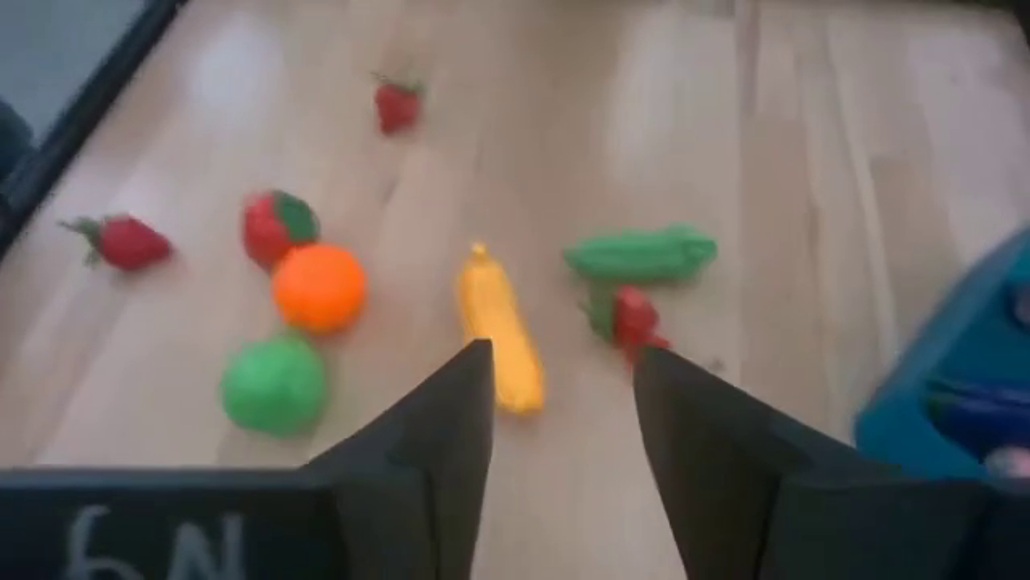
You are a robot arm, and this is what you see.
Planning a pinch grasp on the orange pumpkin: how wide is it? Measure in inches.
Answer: 2.0 in
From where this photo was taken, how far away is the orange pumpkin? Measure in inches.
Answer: 11.5 in
